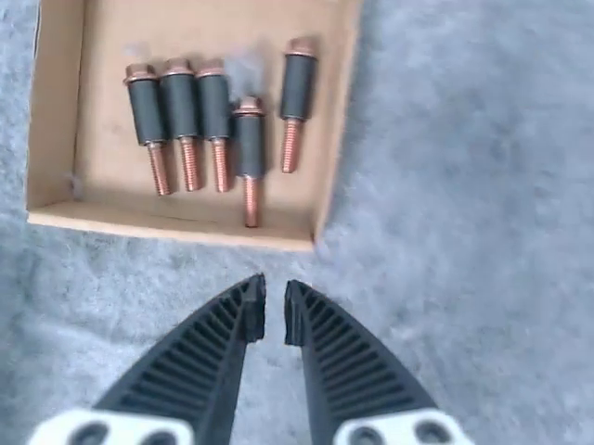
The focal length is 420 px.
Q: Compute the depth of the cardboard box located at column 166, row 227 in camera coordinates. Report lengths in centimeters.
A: 23.7 cm
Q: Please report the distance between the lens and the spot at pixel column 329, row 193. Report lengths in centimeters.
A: 22.7 cm
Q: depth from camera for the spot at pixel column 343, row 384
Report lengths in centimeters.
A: 8.8 cm
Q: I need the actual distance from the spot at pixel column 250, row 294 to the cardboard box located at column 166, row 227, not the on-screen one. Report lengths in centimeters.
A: 13.6 cm
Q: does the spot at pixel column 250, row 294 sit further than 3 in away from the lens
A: Yes
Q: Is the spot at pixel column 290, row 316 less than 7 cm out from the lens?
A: No
